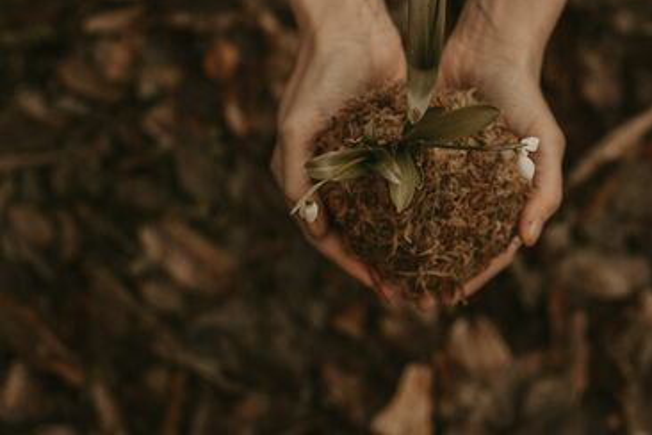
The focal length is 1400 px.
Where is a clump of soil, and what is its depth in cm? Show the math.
Location: (437, 209)
Edges: (332, 120), (496, 255)
Size in the image = √((496 − 332)² + (255 − 120)²) = 212 px
Actual size ≈ 10.8 cm
Distance = focal length × actual size / size in the image = 1400 × 10.8 / 212 = 71.3 cm
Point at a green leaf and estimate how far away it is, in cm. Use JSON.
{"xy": [424, 31], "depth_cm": 65.3}
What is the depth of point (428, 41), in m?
0.65
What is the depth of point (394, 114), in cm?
70.6
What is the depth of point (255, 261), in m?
0.94
